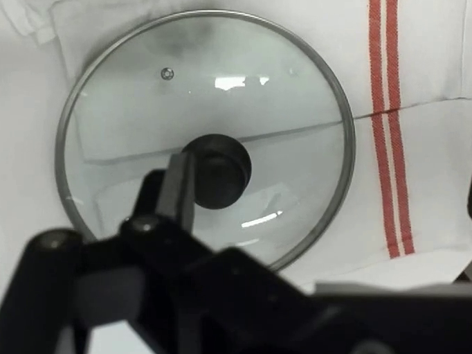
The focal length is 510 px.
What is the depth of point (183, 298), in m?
0.096
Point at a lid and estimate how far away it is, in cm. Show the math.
Pixel: (210, 73)
Edge pixels: (65, 109), (354, 155)
Span in the image = √((354 - 65)² + (155 - 109)²) = 293 px
True span ≈ 24.3 cm
Distance = focal length · true span / span in the image = 510 · 24.3 / 293 = 42.3 cm
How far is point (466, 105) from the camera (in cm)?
44.7
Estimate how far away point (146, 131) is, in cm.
41.8
